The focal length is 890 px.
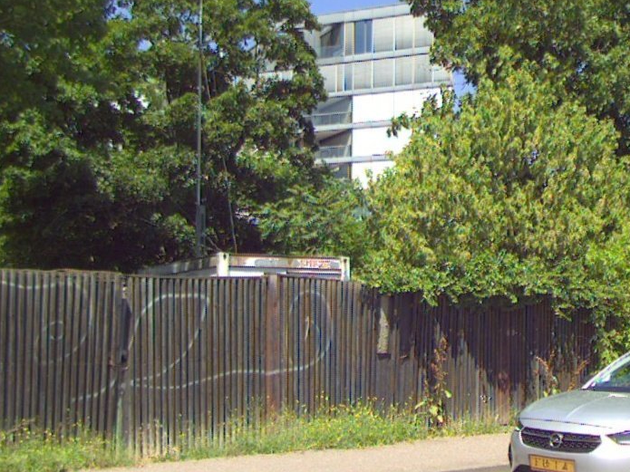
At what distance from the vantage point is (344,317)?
38.4 ft

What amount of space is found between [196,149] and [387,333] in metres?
23.7

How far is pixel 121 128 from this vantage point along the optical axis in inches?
1301

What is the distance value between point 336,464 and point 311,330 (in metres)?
2.49

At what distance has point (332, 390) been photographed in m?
11.5

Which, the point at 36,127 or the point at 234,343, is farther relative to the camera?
the point at 36,127

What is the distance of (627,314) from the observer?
48.1 ft

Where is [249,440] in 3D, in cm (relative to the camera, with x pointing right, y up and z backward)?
(-75, -230, -1038)

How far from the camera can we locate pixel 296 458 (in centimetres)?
941

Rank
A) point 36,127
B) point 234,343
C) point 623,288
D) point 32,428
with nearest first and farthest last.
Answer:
point 32,428 → point 234,343 → point 623,288 → point 36,127

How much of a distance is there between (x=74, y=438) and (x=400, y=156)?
988 cm

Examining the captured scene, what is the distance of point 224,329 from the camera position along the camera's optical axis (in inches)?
423

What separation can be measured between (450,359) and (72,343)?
5.46 m

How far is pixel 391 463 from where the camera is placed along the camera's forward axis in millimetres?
9223

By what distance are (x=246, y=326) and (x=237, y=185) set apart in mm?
18277

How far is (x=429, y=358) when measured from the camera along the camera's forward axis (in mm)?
12317

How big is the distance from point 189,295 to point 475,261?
438 cm

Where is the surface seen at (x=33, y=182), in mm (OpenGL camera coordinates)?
(-8386, 1498, -27809)

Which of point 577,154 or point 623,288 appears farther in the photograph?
point 577,154

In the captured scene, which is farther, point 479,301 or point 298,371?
point 479,301

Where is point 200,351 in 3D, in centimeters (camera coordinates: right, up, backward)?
(-133, -131, -1058)

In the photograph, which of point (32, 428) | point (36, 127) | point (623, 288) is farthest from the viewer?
point (36, 127)

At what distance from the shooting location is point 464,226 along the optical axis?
16.7 metres
